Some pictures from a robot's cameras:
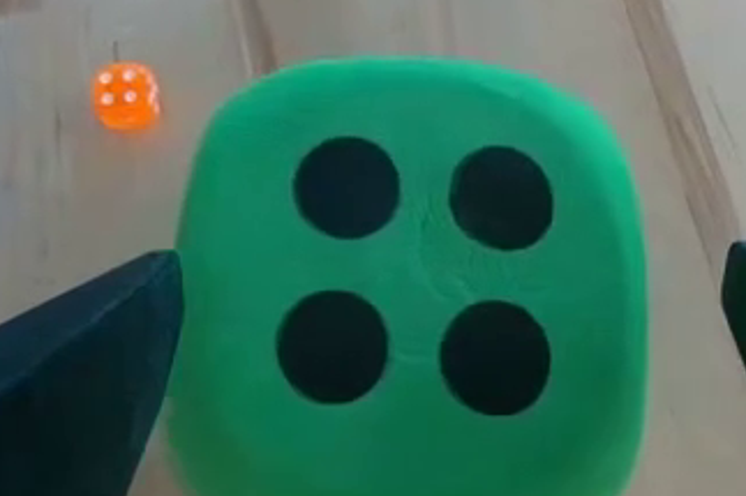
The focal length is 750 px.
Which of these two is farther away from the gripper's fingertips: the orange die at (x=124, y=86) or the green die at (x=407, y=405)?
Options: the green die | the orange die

the orange die

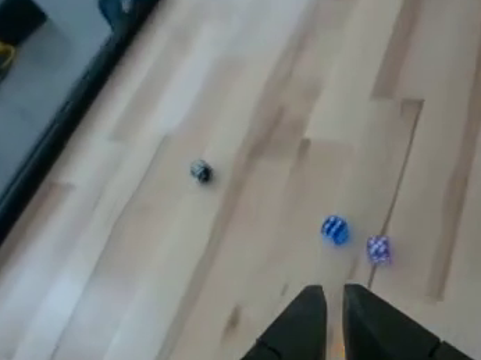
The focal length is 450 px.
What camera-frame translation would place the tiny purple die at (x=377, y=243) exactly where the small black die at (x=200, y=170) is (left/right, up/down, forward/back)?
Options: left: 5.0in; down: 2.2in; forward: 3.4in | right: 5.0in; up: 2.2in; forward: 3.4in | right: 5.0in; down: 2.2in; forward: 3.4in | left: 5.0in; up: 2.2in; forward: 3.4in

left: 5.0in; up: 2.2in; forward: 3.4in

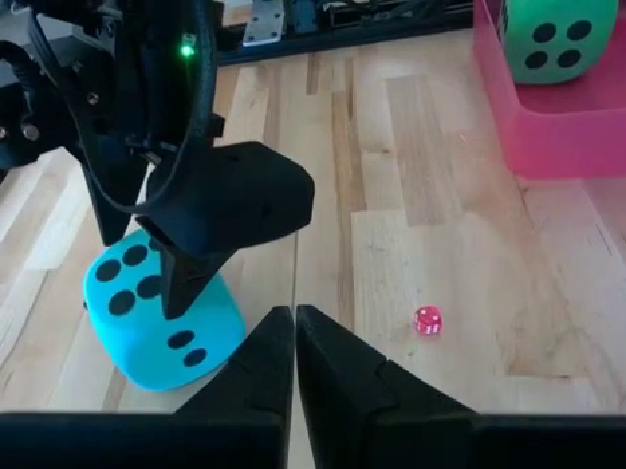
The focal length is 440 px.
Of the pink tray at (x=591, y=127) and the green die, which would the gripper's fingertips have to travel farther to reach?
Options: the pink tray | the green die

the green die

